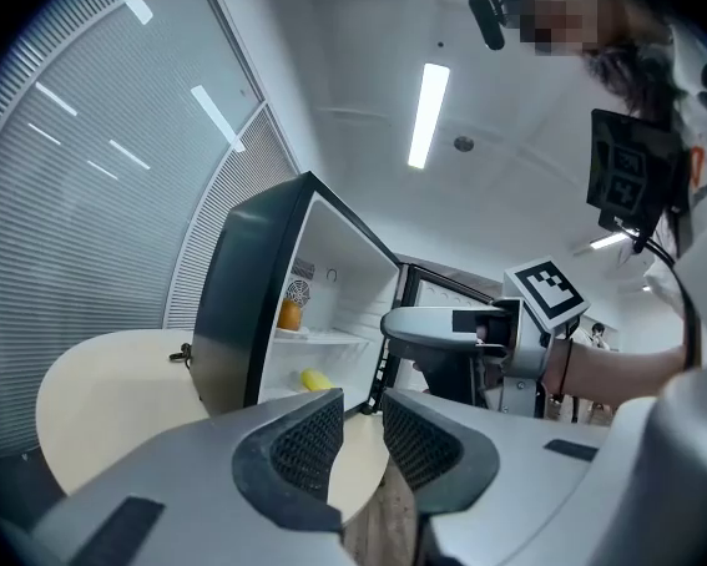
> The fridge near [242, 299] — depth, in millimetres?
261 millimetres
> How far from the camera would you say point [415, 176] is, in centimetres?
281.7 centimetres
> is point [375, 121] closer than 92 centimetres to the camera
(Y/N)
N
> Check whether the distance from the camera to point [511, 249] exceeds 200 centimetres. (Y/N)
Y
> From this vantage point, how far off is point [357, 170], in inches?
119.5 inches
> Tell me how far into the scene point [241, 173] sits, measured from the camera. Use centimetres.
118.1 centimetres
